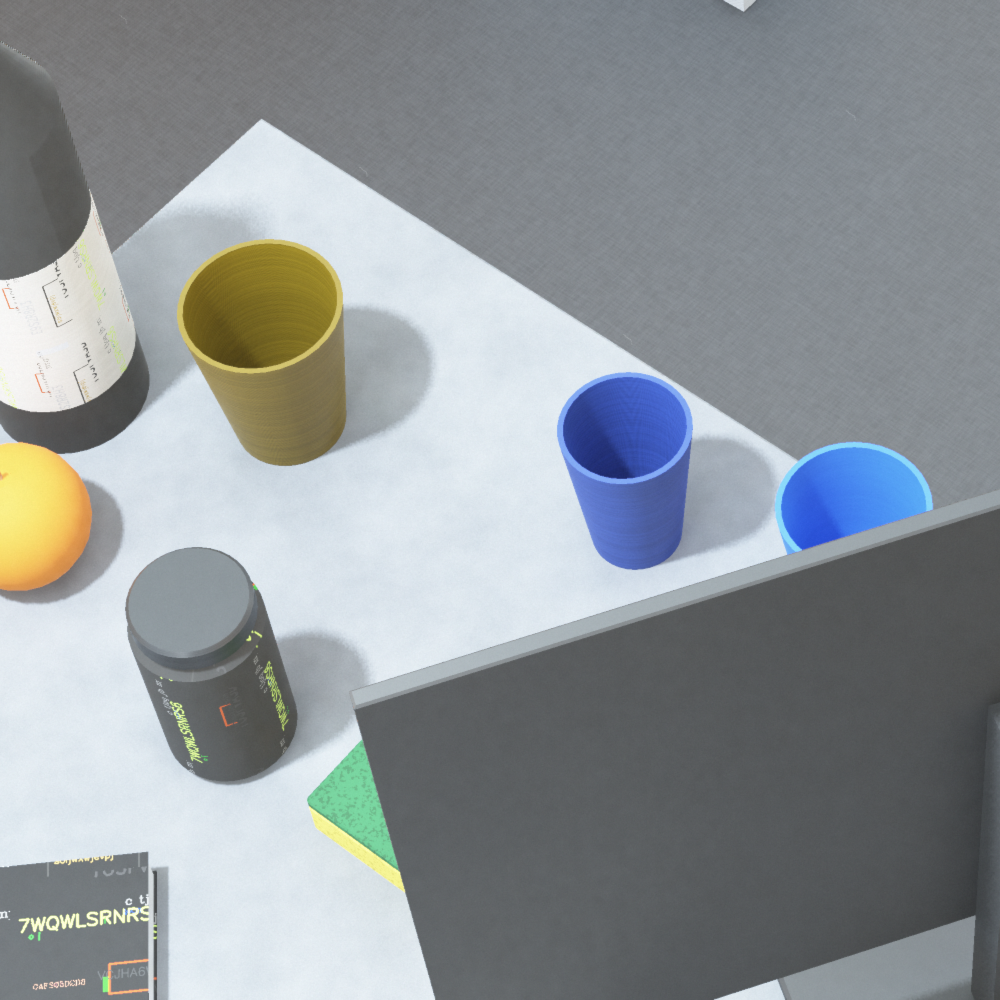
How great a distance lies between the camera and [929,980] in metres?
1.46

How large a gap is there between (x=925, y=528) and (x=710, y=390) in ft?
5.63

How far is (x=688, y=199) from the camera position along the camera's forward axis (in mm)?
2954

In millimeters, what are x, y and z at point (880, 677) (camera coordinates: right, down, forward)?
(146, 68, 1191)

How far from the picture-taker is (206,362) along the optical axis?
1.59 meters

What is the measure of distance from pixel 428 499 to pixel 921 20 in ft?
5.05

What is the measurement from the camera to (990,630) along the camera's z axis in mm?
1187

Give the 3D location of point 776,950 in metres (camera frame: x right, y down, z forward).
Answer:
(0.121, 0.198, 1.361)

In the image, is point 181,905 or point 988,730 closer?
point 988,730

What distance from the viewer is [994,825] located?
1291 millimetres

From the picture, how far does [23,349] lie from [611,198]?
141.1 centimetres

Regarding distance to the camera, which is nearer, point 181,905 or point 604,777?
point 604,777

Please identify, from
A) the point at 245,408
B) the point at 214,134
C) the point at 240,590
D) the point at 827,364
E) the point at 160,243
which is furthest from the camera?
the point at 214,134

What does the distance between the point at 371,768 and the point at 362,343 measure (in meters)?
0.61

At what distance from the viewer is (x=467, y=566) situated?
1.63 metres

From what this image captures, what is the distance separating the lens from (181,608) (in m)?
1.48

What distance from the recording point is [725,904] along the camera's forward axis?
1310 mm

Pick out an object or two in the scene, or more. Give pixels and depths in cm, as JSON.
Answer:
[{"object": "cup", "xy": [264, 328], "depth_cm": 167.5}]
